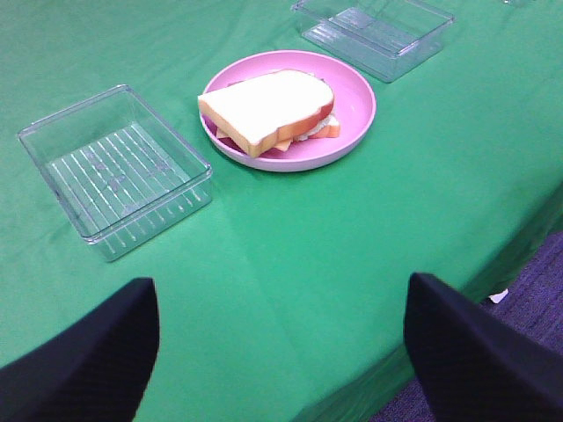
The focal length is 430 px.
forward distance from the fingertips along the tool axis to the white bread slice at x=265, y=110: 38.4 cm
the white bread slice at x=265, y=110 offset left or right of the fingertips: 1.1 cm left
